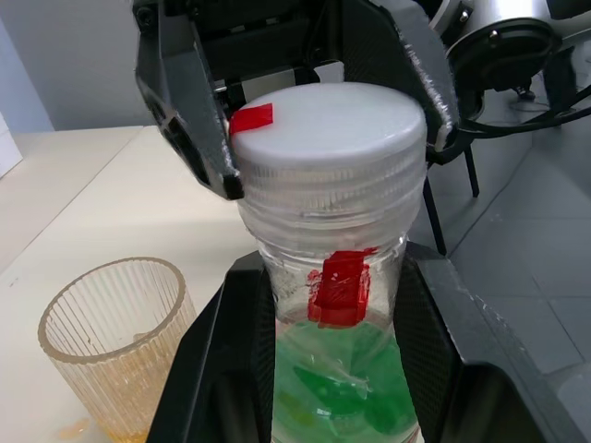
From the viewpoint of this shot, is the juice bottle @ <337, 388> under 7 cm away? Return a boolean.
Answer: false
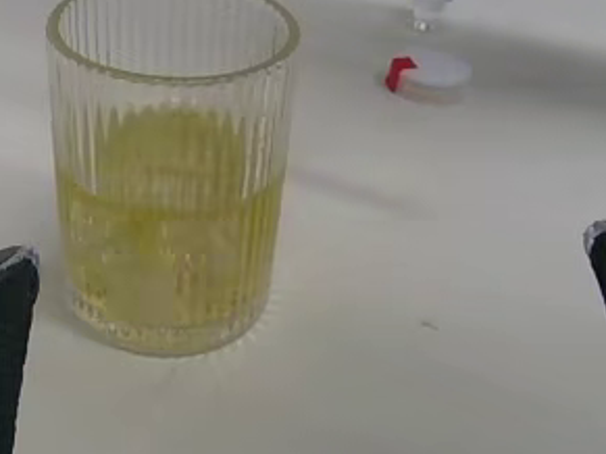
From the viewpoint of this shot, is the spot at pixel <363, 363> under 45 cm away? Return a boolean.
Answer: true
